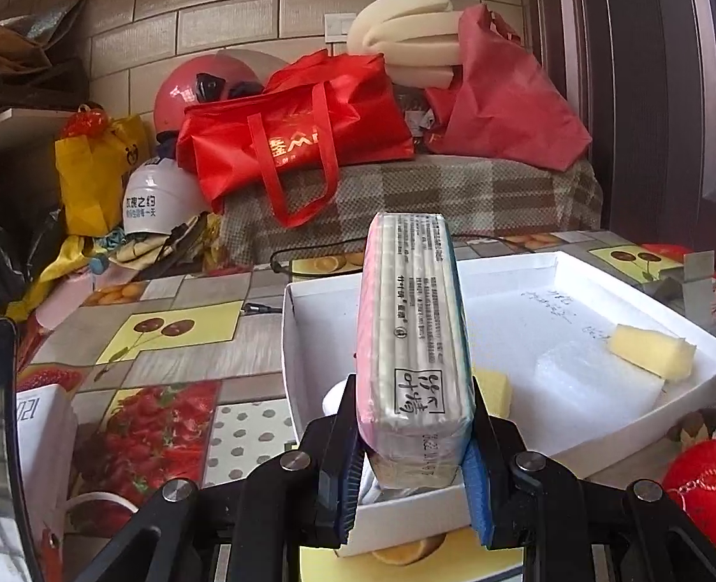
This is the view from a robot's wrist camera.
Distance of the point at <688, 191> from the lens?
Approx. 59.0 centimeters.

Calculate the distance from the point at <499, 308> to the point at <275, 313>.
Approx. 22.7 centimeters.

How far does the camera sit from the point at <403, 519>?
Approx. 14.0 centimeters.

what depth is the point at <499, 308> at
Approx. 35.8 centimeters.

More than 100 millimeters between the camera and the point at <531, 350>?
Yes.

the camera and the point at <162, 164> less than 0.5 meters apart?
No.

